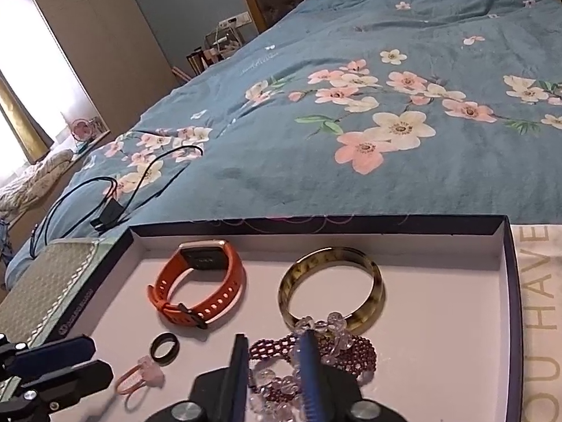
I want to know how far the tray near (446, 336) is from the camera. Tell me briefly. About 16.1 cm.
Wider than 5 cm? I mean the orange smartwatch near (199, 254). Answer yes or no. Yes.
Please report the distance between the lens and the orange smartwatch near (199, 254). Tell me briefly. Roughly 25.3 cm.
